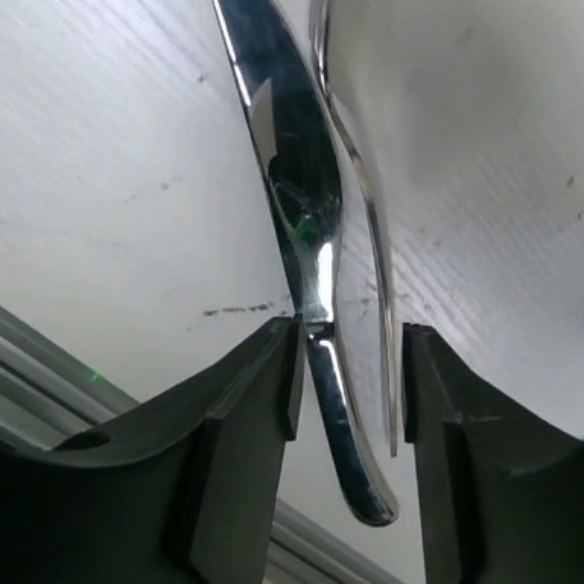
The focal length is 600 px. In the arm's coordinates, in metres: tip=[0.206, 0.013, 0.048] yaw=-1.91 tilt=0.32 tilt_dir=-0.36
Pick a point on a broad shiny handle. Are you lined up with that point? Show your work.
Broad shiny handle: at (367, 493)
Going straight down, the gripper lands at: (353, 249)
Error right in the image ≈ 0.004 m
Error up in the image ≈ -0.115 m
Image right, in the arm's axes = (cos(yaw), sin(yaw)) = (cos(-1.91), sin(-1.91)) = (-0.333, -0.943)
Image up, in the arm's axes = (-sin(yaw), cos(yaw)) = (0.943, -0.333)
Move = error right × image right + error up × image up = 0.004 × (-0.333, -0.943) + (-0.115) × (0.943, -0.333) = (-0.110, 0.035) m
Goal = tip + move = (0.206, 0.013) + (-0.110, 0.035) = (0.096, 0.048) m
Length of the move = √((-0.110)² + 0.035²) = 0.115 m
Lined up (within 0.02 m)? 0.115 ≥ 0.02, so no
